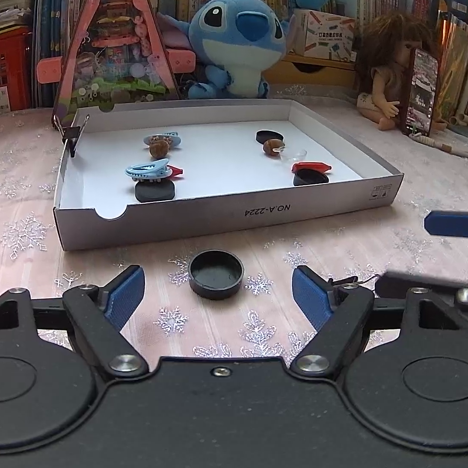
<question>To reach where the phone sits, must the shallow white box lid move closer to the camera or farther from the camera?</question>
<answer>farther</answer>
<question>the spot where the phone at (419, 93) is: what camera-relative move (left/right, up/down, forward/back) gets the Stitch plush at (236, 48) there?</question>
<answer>13 inches to the right, 1 inch down, 3 inches forward</answer>
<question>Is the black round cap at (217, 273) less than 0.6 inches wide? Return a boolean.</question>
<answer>false</answer>
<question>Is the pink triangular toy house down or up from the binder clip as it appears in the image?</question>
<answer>up</answer>
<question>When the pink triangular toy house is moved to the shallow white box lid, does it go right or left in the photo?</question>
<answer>right</answer>
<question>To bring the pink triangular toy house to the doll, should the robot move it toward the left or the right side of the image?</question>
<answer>right</answer>
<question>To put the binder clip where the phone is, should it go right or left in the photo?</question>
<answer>right</answer>
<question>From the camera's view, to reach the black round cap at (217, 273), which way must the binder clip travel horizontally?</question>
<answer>right</answer>
